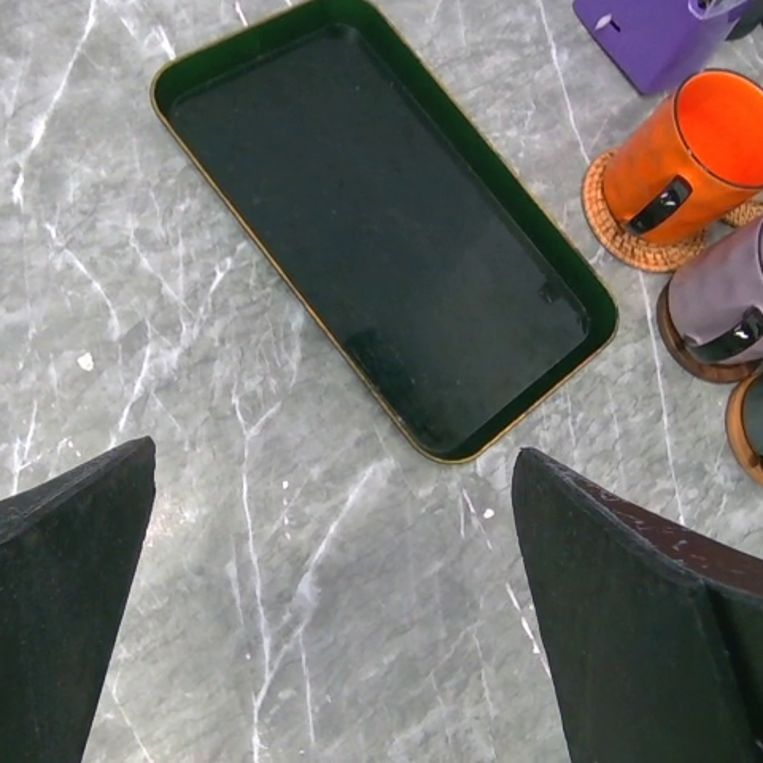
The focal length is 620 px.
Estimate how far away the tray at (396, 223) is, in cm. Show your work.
Actual size ≈ 31.7 cm
Edges: (242, 32), (538, 401)
Size in pixels = √((538 − 242)² + (401 − 32)²) = 473 px
Distance from the camera = focal length × actual size ÷ size in pixels = 620 × 31.7 ÷ 473 = 41.6 cm
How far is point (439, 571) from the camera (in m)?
0.37
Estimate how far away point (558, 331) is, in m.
0.43
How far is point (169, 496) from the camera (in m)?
0.35
